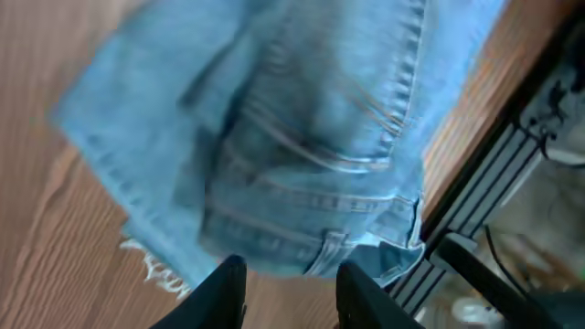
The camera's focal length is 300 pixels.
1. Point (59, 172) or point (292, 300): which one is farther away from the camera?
point (292, 300)
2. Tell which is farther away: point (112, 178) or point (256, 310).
point (256, 310)
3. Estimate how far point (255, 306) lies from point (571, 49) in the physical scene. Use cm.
roughly 41.9 cm
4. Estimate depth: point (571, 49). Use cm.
roughly 28.0 cm
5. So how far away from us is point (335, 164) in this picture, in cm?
roughly 20.8 cm
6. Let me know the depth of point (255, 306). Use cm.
roughly 34.5 cm
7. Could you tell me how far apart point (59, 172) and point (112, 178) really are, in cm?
roughly 4.3 cm
